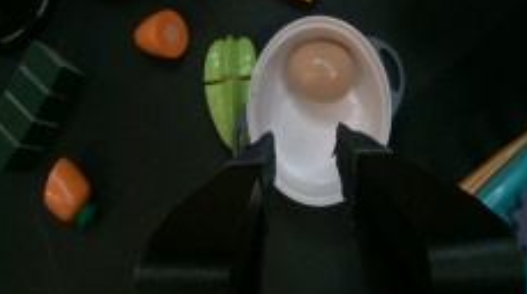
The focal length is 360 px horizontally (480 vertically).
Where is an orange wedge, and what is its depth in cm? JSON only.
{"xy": [166, 35], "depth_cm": 34.2}
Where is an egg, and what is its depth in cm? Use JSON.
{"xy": [323, 72], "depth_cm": 31.3}
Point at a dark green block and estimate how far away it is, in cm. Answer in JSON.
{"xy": [51, 70], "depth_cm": 33.6}
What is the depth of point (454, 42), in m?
0.350
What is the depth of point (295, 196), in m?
0.301
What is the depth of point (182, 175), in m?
0.346
